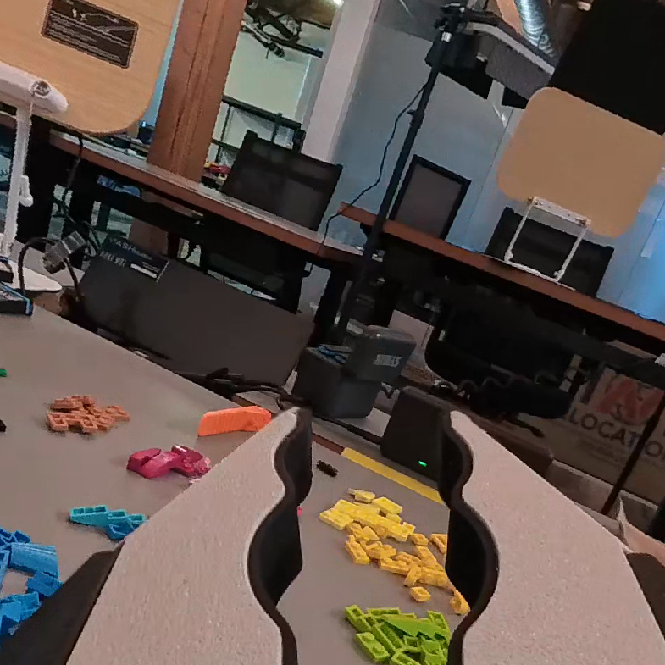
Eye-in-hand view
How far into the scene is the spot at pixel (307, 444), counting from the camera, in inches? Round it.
I'd say 5 in.
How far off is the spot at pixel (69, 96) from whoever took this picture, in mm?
The depth is 651 mm.
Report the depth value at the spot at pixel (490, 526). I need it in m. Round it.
Its depth is about 0.09 m.
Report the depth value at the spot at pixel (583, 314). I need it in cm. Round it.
168 cm from the camera.
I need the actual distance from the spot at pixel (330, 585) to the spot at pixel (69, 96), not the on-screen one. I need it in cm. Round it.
About 51 cm.
